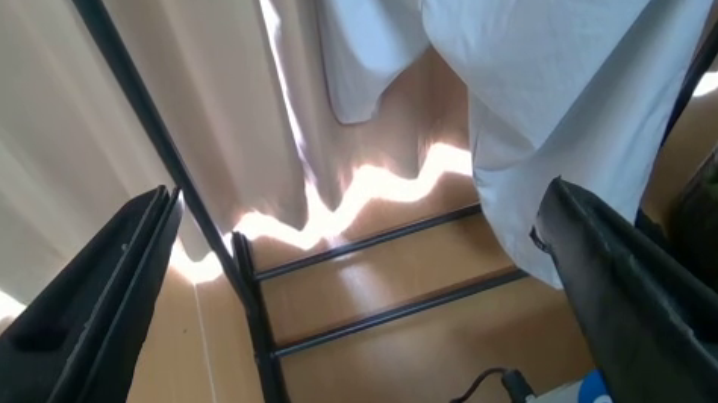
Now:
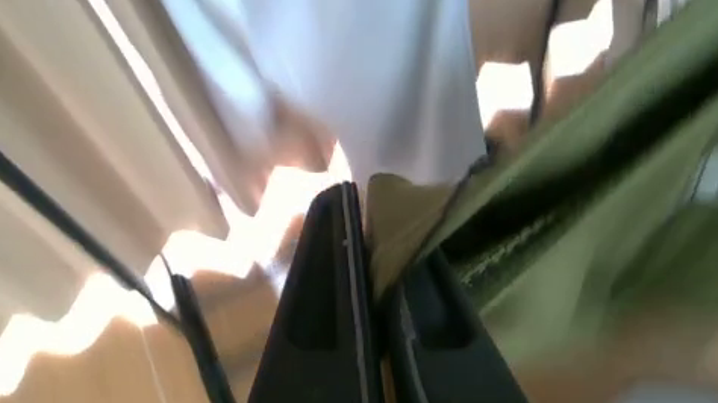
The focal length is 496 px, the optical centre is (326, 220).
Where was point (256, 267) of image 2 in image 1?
[323, 242]
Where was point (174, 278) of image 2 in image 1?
[237, 237]
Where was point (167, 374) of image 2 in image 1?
[218, 336]
